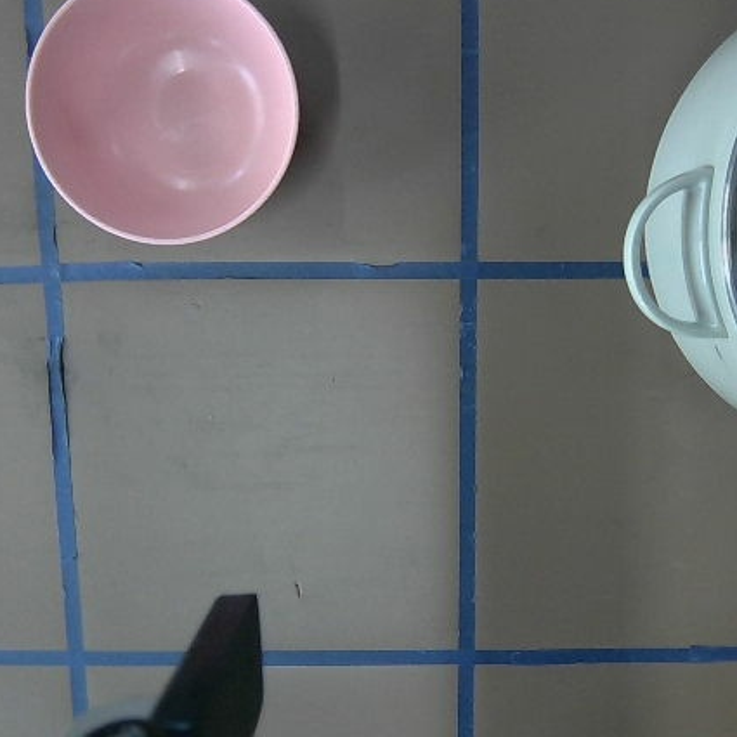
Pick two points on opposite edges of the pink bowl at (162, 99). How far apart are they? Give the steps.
True size ≈ 13.4 cm
Opposite edges: (26, 105), (297, 105)
Apparent size = 297 - 26 = 271 px
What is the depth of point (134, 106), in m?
0.438
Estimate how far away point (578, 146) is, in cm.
45.4
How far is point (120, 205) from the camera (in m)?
0.418
